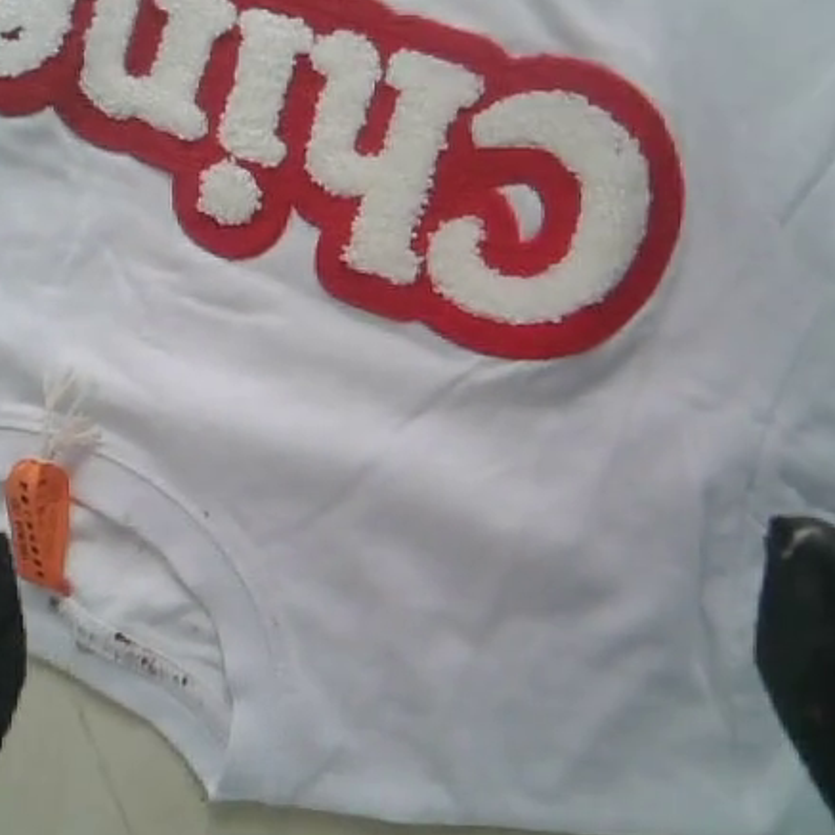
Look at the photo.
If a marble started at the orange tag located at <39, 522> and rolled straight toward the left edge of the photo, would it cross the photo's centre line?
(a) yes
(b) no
(b)
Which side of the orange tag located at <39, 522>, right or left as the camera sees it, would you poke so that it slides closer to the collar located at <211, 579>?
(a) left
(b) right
(a)
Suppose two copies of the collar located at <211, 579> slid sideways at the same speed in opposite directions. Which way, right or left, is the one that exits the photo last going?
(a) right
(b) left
(a)
